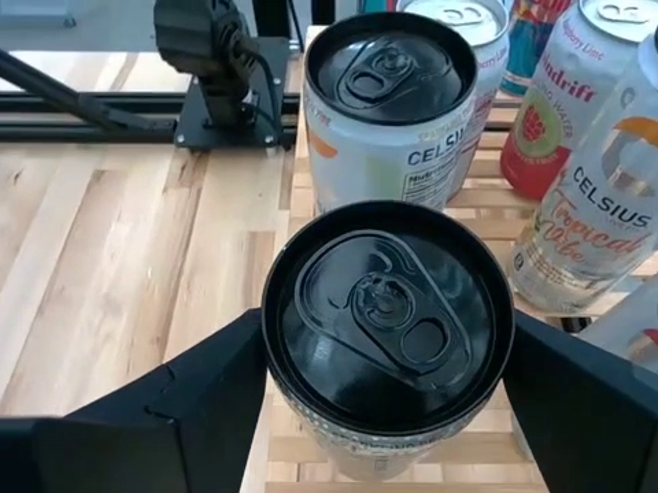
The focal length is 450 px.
Give the depth of the spot at pixel column 420, row 210 relative to the camera. I need it in inches. Roughly is fine. Leave out the unit.
=> 4
Depth check: which is nearer the camera, the spot at pixel column 425, row 233 or the spot at pixel column 546, row 444?
=> spot at pixel column 546, row 444
Which is the more distant of the can seen at column 388, row 322 and the spot at pixel column 99, row 292?
=> spot at pixel column 99, row 292
What's the z-distance of the spot at pixel column 184, row 271 from the camera? I need it in inches. Roughly is fine. Leave out the unit.
=> 18
